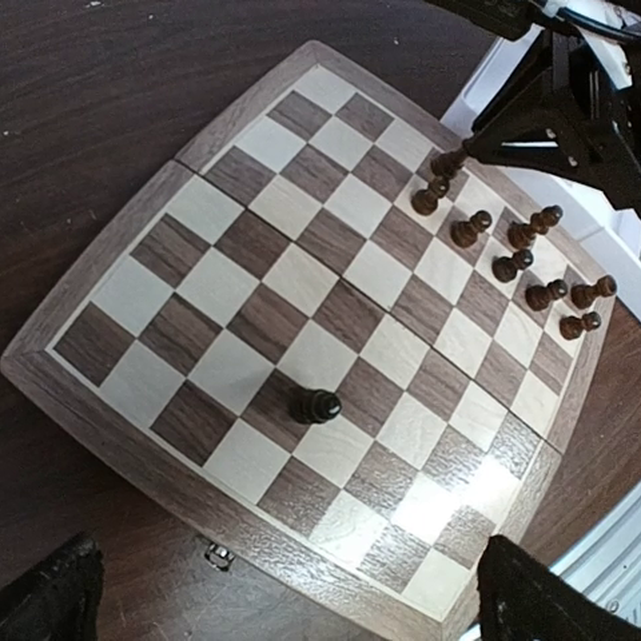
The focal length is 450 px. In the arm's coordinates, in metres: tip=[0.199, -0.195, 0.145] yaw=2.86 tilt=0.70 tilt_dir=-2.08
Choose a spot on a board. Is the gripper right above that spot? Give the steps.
Board: at (273, 267)
Going straight down, the gripper lands at: (249, 507)
Gap right in the picture ~ 0.010 m
Gap up in the picture ~ 0.117 m
Picture right, in the arm's axes = (cos(yaw), sin(yaw)) = (cos(2.86), sin(2.86)) = (-0.961, 0.278)
Picture up, in the arm's axes = (-sin(yaw), cos(yaw)) = (-0.278, -0.961)
Move = gap right * picture right + gap up * picture up = 0.010 * (-0.961, 0.278) + 0.117 * (-0.278, -0.961) = (-0.042, -0.110) m
Goal = tip + move = (0.199, -0.195) + (-0.042, -0.110) = (0.157, -0.305) m
Distance to move = sqrt((-0.042)**2 + (-0.110)**2) = 0.118 m
Lined up (within 0.02 m)? 0.118 >= 0.02, so no
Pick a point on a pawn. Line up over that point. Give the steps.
Pawn: at (466, 233)
Going straight down, the gripper lands at: (249, 507)
Gap right in the picture ~ 0.119 m
Gap up in the picture ~ 0.145 m
Picture right, in the arm's axes = (cos(yaw), sin(yaw)) = (cos(2.86), sin(2.86)) = (-0.961, 0.278)
Picture up, in the arm's axes = (-sin(yaw), cos(yaw)) = (-0.278, -0.961)
Move = gap right * picture right + gap up * picture up = 0.119 * (-0.961, 0.278) + 0.145 * (-0.278, -0.961) = (-0.155, -0.106) m
Goal = tip + move = (0.199, -0.195) + (-0.155, -0.106) = (0.044, -0.301) m
Distance to move = sqrt((-0.155)**2 + (-0.106)**2) = 0.188 m
Already lined up (within 0.02 m)? 0.188 >= 0.02, so no
